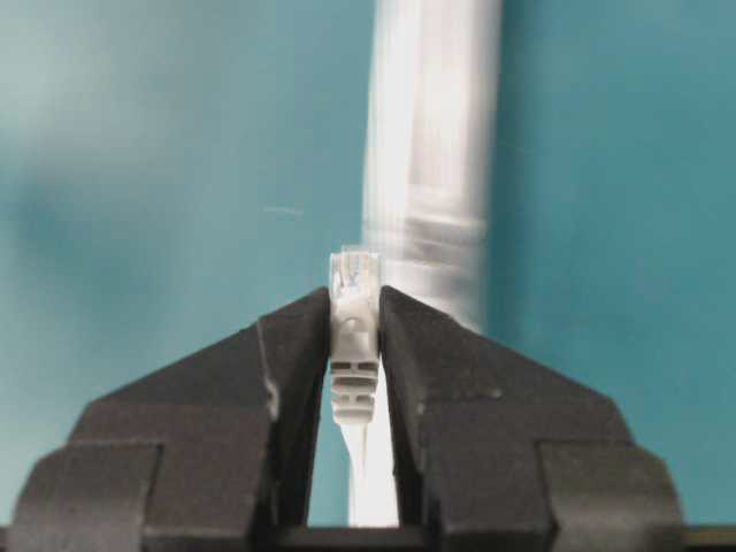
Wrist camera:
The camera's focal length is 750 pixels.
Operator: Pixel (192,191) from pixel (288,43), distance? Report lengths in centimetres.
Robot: The distance is about 6.8 cm.
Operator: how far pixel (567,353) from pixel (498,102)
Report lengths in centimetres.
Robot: Looks like 9.5 cm.
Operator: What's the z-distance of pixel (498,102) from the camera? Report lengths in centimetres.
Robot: 27.6 cm from the camera.
